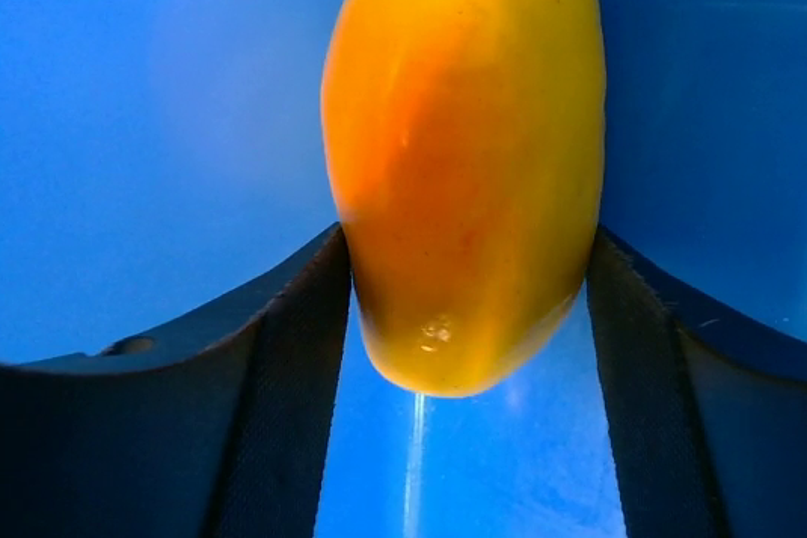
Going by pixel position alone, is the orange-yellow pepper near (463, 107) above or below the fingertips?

Above

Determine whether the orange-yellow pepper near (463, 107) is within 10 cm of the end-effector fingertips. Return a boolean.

True

